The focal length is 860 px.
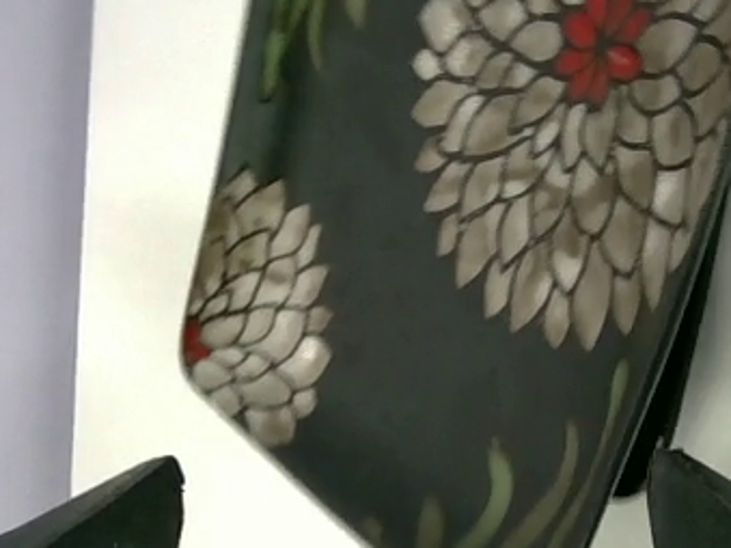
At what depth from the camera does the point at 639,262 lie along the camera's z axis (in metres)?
0.179

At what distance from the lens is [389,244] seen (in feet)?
0.837

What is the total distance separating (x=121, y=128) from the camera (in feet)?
1.462

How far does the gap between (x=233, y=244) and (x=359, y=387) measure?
0.259 ft

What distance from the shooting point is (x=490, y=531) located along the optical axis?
20.7 centimetres

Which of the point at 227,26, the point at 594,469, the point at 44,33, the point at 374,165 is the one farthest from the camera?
the point at 44,33

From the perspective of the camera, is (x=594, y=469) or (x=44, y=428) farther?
(x=44, y=428)

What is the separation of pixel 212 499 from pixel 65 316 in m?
0.204

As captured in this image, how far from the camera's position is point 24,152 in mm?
502

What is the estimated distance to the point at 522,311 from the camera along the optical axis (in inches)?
8.29

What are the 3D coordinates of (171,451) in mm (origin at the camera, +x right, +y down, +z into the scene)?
(-92, 86, 411)

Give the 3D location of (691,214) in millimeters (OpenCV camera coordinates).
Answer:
(65, -12, 167)

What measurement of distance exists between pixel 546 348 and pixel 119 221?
30.0cm

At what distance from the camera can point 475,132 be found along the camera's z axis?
229 mm

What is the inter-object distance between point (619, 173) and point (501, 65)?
5.1 cm

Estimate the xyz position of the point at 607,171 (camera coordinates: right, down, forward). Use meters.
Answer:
(0.054, -0.023, 0.191)

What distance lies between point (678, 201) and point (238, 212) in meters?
0.174

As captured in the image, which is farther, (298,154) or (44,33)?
(44,33)

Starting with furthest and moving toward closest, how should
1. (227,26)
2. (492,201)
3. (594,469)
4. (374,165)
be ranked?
1. (227,26)
2. (374,165)
3. (492,201)
4. (594,469)

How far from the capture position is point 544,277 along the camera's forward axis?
20.6 centimetres

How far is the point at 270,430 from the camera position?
11.02 inches

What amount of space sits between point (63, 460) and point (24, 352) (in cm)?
7.6
